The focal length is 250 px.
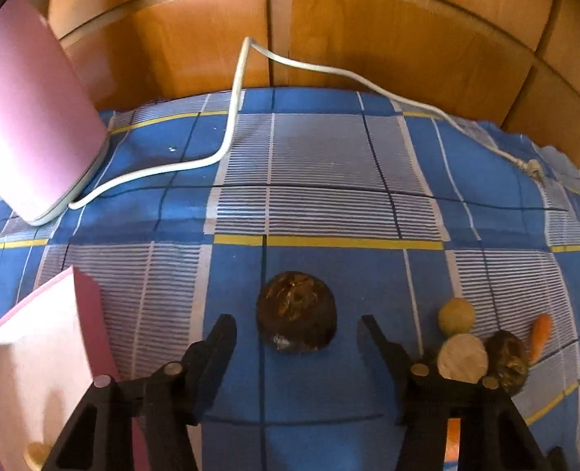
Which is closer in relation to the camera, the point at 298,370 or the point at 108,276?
the point at 298,370

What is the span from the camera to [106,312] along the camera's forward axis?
5.18 inches

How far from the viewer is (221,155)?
0.192 meters

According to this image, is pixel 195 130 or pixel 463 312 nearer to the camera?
pixel 463 312

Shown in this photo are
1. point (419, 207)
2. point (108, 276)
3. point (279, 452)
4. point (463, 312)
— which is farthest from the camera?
point (419, 207)

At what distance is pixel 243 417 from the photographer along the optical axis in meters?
0.106

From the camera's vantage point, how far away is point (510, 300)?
144 mm

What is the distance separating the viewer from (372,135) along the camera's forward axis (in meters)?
0.230

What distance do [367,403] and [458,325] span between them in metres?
0.070

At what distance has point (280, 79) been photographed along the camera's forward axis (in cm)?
28.4

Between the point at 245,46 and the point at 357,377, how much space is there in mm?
247

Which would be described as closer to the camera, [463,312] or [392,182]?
[463,312]

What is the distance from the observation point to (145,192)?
0.182m

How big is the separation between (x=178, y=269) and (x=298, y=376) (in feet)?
0.319

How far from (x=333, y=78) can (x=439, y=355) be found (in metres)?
0.314

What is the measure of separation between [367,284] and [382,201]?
7.2 centimetres

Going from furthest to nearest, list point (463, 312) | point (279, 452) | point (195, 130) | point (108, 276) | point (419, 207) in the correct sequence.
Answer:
point (195, 130), point (419, 207), point (108, 276), point (463, 312), point (279, 452)

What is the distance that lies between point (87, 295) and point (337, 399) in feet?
0.530

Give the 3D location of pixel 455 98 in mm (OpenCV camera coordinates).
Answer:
(243, -210, 278)

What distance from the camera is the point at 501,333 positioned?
0.117 meters

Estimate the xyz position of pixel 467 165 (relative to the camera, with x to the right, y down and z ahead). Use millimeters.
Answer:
(183, -77, 210)

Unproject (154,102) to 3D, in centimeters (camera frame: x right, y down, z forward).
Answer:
(-18.2, -18.1, 27.2)

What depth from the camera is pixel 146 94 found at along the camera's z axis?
27.7 centimetres
